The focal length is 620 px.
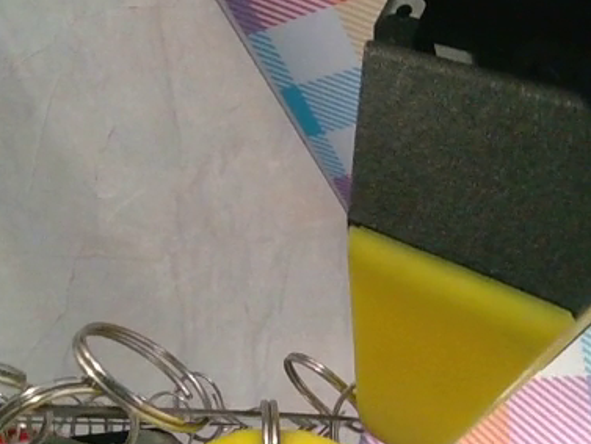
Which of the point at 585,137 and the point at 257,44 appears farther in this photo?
the point at 257,44

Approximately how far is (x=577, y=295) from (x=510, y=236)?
12 mm

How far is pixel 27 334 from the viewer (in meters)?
0.334

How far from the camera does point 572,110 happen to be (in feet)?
0.295

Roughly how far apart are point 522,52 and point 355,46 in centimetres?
65.2

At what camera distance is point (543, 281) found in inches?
3.34

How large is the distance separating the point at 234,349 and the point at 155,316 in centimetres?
10.5

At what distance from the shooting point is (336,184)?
92.3cm

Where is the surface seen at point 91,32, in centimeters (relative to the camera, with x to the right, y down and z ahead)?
(-14.3, -13.3, 42.8)

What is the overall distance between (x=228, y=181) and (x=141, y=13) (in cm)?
16.1

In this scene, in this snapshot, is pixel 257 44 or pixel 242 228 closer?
pixel 242 228

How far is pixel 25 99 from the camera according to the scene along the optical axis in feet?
1.191

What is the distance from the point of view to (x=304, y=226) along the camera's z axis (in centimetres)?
70.0

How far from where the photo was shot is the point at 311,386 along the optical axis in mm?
640

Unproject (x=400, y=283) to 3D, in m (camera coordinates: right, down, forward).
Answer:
(0.015, 0.009, 0.091)

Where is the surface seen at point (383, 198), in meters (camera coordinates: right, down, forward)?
(0.013, -0.004, 0.095)

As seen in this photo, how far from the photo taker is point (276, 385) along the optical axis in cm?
57.6

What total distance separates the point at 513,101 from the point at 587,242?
23mm

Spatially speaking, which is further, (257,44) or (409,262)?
(257,44)

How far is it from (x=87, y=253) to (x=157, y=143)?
0.124 meters

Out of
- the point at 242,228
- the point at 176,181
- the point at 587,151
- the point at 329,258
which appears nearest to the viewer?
the point at 587,151

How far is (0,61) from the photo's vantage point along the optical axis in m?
0.351

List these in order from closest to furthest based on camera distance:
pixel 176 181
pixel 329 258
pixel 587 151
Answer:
pixel 587 151 < pixel 176 181 < pixel 329 258
